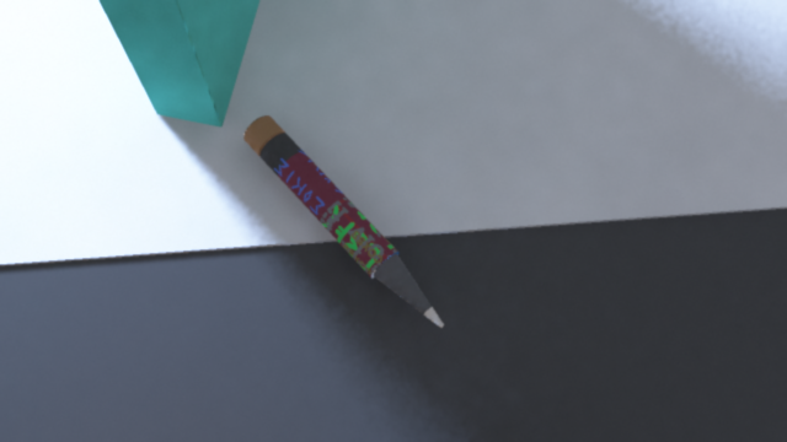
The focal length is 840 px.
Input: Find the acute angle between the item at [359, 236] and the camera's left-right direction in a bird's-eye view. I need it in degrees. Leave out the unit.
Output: 48
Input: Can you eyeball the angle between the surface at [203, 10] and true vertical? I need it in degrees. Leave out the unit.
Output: 0
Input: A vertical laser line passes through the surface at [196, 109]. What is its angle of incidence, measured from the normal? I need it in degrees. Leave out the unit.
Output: 90
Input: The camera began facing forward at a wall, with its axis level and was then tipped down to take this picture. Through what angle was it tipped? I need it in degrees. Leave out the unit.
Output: 71
